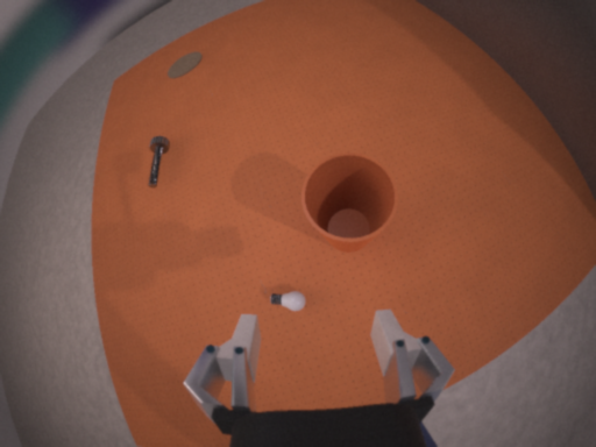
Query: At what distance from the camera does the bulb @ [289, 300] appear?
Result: The bulb @ [289, 300] sits about 281mm away.
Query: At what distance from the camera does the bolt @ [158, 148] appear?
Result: The bolt @ [158, 148] sits about 397mm away.
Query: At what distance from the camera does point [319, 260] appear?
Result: Point [319, 260] sits about 312mm away.
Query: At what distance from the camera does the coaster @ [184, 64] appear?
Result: The coaster @ [184, 64] sits about 512mm away.
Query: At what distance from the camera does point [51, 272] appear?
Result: Point [51, 272] sits about 1336mm away.
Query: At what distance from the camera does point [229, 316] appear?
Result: Point [229, 316] sits about 310mm away.
